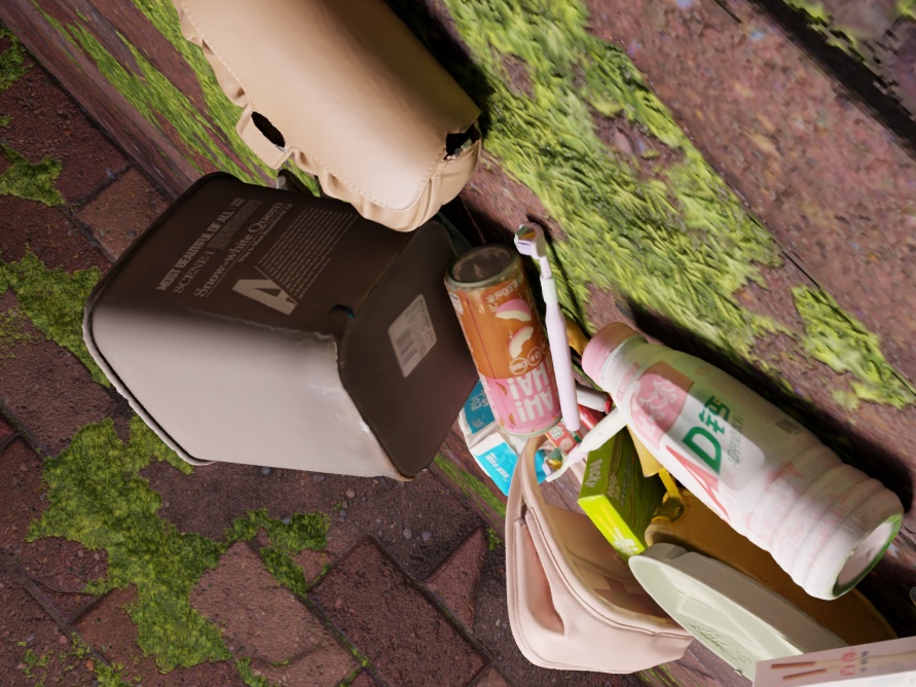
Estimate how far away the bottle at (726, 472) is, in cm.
53.0
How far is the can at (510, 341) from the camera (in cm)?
70.3
